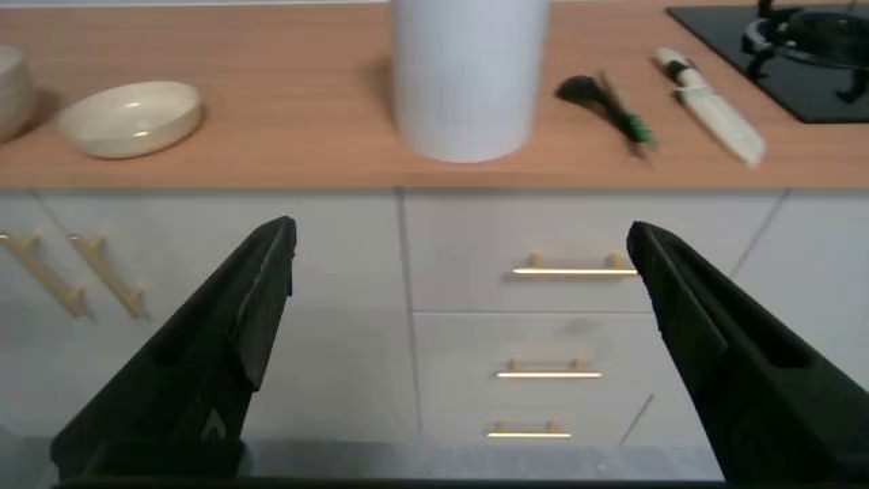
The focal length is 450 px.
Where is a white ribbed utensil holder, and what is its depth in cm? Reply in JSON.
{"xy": [467, 75], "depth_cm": 37.1}
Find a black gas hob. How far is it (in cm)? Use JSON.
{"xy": [786, 40], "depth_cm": 57.6}
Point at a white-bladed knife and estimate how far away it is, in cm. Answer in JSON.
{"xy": [708, 105], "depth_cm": 44.9}
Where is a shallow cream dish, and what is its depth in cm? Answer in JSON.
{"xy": [132, 116], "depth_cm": 48.0}
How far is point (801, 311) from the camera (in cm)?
57.1
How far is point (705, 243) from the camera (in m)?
0.486
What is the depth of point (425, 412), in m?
0.841
